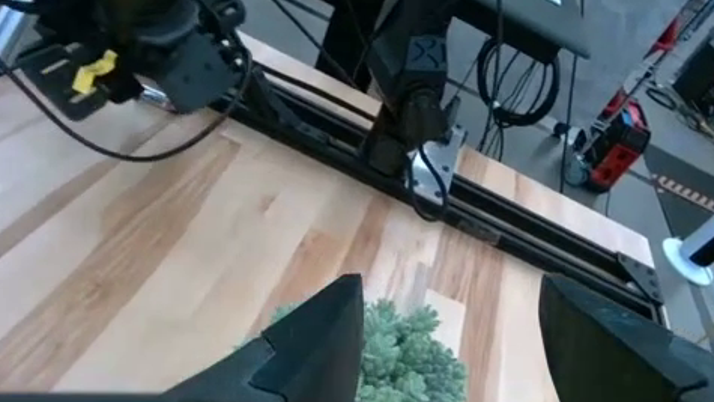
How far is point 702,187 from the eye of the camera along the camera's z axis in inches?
120.84

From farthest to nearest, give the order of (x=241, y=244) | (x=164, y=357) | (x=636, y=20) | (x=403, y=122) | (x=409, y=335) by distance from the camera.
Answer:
(x=636, y=20), (x=403, y=122), (x=241, y=244), (x=164, y=357), (x=409, y=335)

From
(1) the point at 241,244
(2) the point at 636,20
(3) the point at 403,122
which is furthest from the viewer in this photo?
(2) the point at 636,20

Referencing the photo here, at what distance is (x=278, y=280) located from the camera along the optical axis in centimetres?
43.2

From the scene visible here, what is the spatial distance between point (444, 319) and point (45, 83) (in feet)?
1.263

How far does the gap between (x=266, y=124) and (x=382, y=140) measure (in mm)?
131

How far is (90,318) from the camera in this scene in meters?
0.357

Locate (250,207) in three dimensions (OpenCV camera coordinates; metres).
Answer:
(-0.102, 0.006, 0.481)

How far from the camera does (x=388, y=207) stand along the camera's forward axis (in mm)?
548

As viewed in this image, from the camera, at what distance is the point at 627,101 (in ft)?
7.976

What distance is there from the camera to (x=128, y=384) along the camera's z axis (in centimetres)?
33.4

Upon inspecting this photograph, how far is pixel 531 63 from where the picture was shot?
1257 millimetres

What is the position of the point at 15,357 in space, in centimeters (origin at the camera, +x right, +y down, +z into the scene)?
(-21.6, 10.0, 32.6)

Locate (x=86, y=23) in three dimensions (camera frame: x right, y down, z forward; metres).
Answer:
(-0.199, -0.131, 0.382)

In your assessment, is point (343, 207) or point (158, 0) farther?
point (343, 207)

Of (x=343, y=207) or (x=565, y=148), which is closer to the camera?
(x=343, y=207)

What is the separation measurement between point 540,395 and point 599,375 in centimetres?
41.0

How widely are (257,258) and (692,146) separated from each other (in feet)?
13.534

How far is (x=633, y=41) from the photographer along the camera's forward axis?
6.278 ft

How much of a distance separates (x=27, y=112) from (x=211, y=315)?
0.875 feet

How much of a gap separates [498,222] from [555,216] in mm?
112

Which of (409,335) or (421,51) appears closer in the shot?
(409,335)

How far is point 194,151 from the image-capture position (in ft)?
1.669
